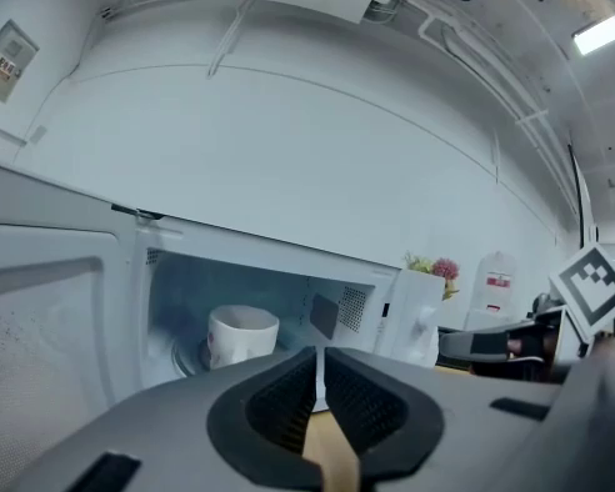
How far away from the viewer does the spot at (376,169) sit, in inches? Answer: Depth: 44.8 in.
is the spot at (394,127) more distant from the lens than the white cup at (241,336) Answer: yes
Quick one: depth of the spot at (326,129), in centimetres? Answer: Looks like 109.5 cm.
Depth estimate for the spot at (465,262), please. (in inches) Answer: Approximately 48.9 in.
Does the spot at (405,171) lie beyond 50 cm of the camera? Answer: yes
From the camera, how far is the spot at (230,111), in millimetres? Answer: About 1000 mm.
